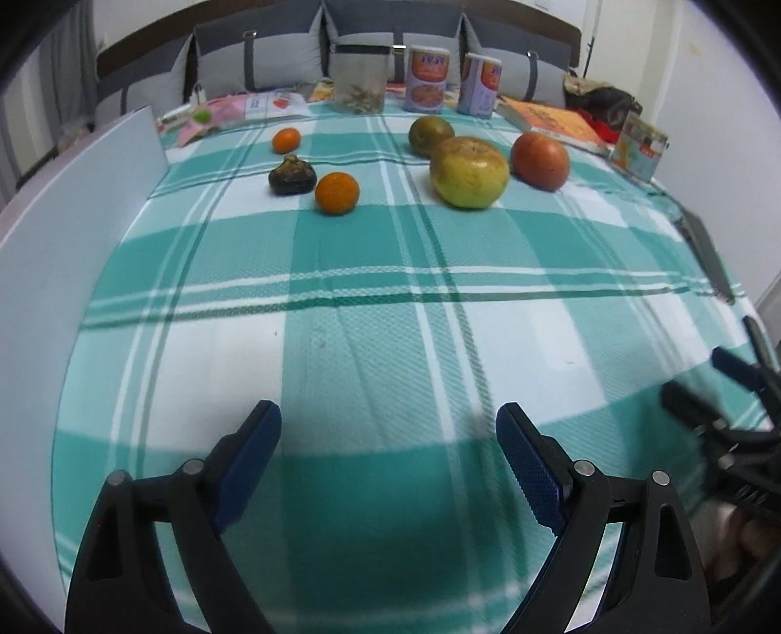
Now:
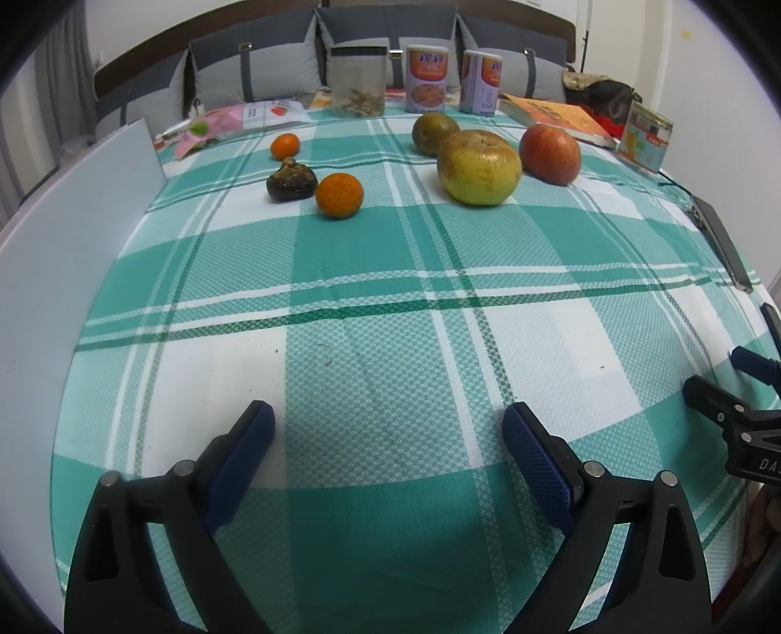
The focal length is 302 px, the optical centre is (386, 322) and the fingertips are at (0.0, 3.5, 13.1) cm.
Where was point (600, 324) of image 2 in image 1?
[573, 323]
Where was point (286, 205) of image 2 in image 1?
[287, 198]
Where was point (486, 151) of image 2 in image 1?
[476, 159]
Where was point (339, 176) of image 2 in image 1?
[337, 175]
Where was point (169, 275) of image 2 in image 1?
[174, 260]
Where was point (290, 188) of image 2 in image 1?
[290, 183]
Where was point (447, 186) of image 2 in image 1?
[438, 188]
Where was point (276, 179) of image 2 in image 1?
[278, 174]
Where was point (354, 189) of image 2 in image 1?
[351, 187]
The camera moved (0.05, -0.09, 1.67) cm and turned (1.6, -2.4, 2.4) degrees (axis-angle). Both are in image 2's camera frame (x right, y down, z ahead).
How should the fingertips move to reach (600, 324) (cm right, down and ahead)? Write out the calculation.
In image 1: (573, 323)
Lens distortion: too large to triangulate
Estimated depth ≈ 14.1 cm
Right of the camera ≈ 12.2 cm
Down from the camera ≈ 0.1 cm
Offset = (right, down, depth) - fingertips = (12.2, 0.1, 14.1) - (0.0, 3.5, 13.1) = (12.2, -3.4, 1.0) cm
Between the fingers? no
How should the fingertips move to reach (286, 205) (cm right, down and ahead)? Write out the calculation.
In image 1: (287, 198)
Lens distortion: too large to triangulate
Estimated depth ≈ 21.0 cm
Right of the camera ≈ -7.6 cm
Down from the camera ≈ -9.0 cm
Offset = (right, down, depth) - fingertips = (-7.6, -9.0, 21.0) - (0.0, 3.5, 13.1) = (-7.6, -12.5, 7.9) cm
Between the fingers? no
